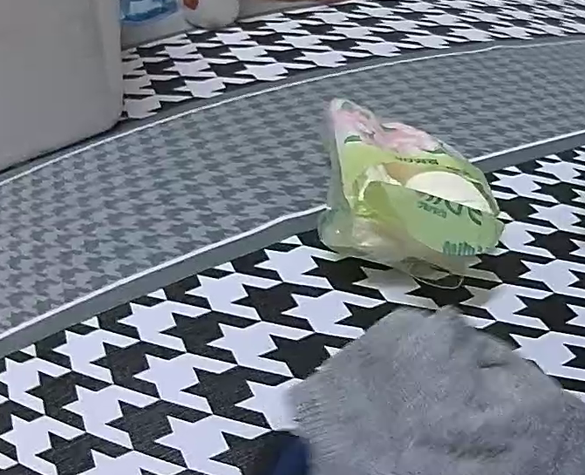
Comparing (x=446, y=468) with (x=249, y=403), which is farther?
(x=249, y=403)

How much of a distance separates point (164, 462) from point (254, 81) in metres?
0.211

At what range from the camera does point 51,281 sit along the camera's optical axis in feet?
0.600

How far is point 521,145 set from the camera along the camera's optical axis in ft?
0.729

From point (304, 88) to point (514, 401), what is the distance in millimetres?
207

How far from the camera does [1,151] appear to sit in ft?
0.789

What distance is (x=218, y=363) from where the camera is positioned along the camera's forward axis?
14.9cm

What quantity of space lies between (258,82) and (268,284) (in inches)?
5.92

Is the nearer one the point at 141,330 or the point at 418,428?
the point at 418,428

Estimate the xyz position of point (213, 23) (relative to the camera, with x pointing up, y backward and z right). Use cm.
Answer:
(14.9, -35.7, -6.3)

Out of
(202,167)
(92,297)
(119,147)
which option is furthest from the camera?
(119,147)

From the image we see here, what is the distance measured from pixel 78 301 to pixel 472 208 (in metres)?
0.132

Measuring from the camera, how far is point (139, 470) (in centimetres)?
12.7

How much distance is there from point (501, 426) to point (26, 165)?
245mm

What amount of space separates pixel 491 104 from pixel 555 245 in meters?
0.107

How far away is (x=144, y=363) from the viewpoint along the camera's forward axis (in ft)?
0.500

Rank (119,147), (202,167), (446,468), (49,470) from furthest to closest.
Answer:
(119,147)
(202,167)
(49,470)
(446,468)

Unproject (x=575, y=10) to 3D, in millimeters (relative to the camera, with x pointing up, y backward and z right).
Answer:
(209, -393, 231)

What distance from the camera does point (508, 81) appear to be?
0.900ft

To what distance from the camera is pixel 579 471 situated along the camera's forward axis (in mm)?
92

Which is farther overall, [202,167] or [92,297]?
[202,167]

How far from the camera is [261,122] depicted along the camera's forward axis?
0.249 metres

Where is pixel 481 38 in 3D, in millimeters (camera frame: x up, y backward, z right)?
(135, -325, 117)
